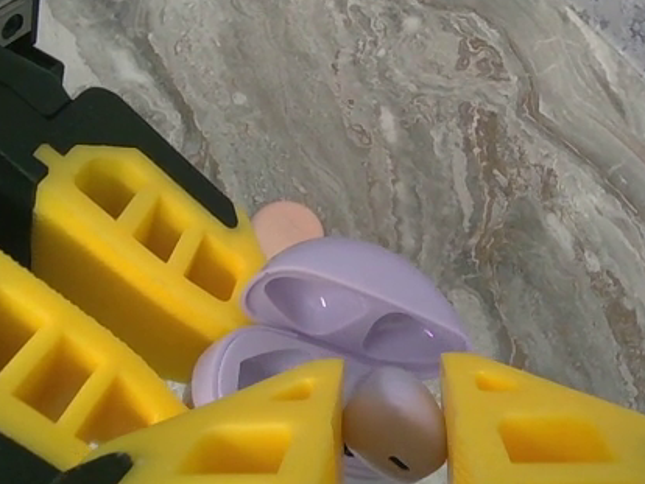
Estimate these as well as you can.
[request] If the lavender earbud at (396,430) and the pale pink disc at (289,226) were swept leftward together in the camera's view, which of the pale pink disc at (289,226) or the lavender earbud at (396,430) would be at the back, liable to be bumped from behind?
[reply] The lavender earbud
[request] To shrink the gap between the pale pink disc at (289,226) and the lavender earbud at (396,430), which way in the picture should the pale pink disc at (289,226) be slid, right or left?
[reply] Right
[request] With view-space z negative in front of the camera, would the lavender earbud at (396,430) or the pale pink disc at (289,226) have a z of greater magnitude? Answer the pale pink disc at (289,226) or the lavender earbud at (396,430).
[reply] The pale pink disc
